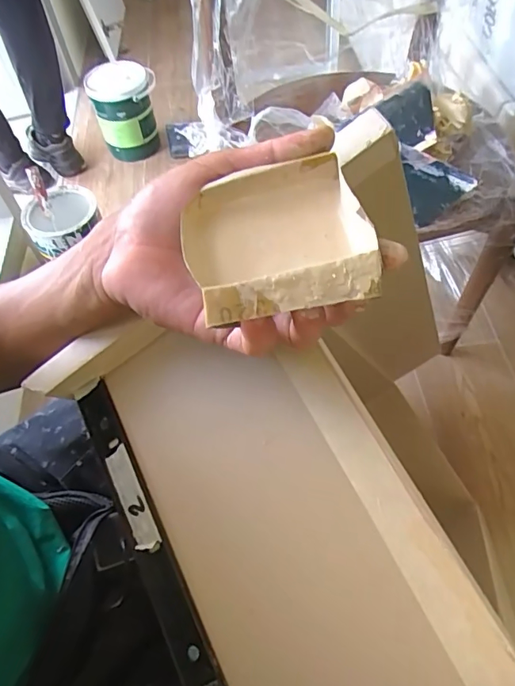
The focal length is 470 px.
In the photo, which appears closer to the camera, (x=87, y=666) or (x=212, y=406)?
(x=212, y=406)

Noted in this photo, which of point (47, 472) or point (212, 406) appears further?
point (47, 472)

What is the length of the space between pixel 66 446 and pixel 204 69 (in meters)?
0.607

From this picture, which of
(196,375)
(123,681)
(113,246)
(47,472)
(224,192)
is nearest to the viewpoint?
(224,192)

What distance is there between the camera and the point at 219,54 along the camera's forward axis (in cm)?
70.7

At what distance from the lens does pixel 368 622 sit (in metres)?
0.250

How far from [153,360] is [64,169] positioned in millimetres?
1316

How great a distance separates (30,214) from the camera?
3.578ft

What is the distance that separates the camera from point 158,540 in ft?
0.992

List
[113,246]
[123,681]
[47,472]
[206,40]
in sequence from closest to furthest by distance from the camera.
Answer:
[113,246] < [123,681] < [47,472] < [206,40]

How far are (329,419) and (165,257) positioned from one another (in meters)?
0.131

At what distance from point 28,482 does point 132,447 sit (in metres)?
0.285

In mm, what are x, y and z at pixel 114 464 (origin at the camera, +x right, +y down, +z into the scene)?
(-99, 84, 327)

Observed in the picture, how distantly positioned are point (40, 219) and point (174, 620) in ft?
3.356

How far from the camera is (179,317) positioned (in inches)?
10.16

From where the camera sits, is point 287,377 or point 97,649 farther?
point 97,649

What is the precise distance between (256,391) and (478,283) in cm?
65.8

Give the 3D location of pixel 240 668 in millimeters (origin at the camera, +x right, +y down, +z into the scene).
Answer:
(-10, 184, 267)

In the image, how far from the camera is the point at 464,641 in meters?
0.230

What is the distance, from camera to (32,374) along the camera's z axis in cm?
33.8

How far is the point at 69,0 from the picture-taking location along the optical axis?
62.69 inches

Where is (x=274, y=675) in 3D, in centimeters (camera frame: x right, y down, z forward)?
(0.9, 18.2, 26.0)

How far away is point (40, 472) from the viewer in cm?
54.0
